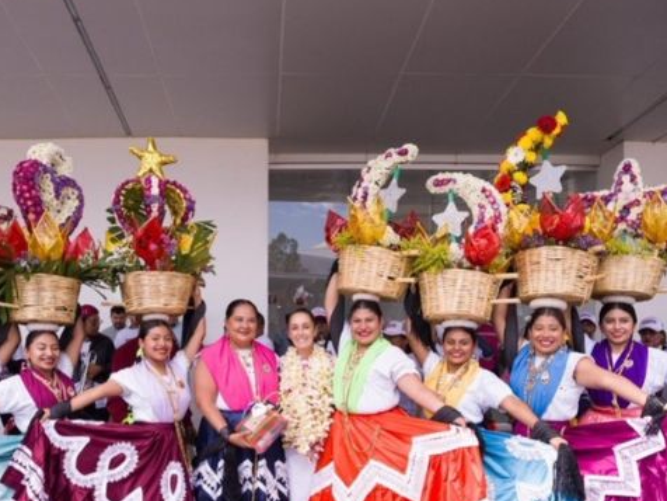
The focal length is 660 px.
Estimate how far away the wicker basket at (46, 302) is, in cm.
366.2
